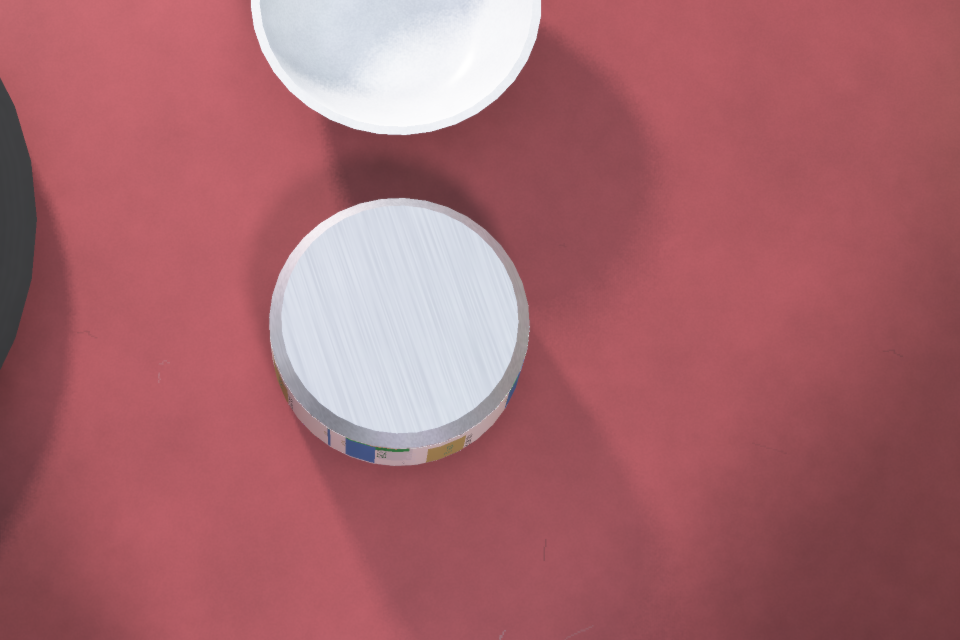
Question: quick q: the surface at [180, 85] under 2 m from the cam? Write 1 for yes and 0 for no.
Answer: 1

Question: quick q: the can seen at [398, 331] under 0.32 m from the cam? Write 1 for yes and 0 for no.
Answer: 0

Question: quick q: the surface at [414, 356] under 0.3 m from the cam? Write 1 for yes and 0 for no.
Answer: 0

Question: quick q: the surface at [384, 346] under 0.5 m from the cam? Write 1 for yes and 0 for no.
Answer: 0

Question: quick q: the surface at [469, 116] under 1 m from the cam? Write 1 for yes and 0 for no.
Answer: 1

